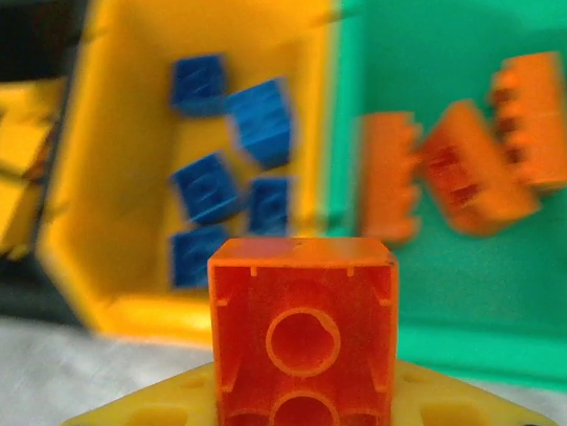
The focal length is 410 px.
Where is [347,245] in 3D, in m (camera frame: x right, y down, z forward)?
(0.012, 0.006, 0.074)

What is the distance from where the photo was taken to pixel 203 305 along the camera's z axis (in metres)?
0.193

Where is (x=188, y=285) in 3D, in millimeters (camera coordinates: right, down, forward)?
(-50, 39, 219)

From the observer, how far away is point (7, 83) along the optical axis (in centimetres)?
28.5

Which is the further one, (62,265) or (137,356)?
(137,356)

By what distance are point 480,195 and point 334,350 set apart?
14.9 centimetres

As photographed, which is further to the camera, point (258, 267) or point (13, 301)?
point (13, 301)

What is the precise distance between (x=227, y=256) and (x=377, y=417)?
36mm

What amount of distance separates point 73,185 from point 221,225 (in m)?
0.076

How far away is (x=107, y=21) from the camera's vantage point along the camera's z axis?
20.5 cm

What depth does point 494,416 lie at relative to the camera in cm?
6.2

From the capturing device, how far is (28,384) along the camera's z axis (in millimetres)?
258

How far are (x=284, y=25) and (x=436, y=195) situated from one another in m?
0.119

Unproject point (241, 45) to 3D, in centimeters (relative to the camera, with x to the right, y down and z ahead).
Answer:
(-2.4, -9.5, 23.7)

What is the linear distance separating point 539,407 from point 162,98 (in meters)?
0.259

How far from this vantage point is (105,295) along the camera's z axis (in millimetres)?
204

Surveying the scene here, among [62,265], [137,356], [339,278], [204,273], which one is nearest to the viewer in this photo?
[339,278]

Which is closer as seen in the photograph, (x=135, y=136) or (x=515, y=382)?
(x=515, y=382)

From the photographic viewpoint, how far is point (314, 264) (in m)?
0.062

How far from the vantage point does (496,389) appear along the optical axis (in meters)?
0.191

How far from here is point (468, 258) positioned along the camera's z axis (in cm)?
20.5

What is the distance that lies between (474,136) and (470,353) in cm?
9.8

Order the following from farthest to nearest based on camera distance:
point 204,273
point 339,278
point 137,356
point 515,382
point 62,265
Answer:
1. point 137,356
2. point 204,273
3. point 62,265
4. point 515,382
5. point 339,278
